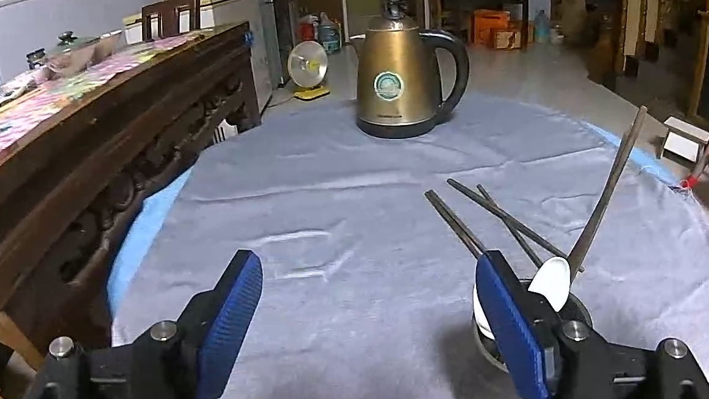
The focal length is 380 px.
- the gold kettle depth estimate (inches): 26
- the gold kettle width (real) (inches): 8
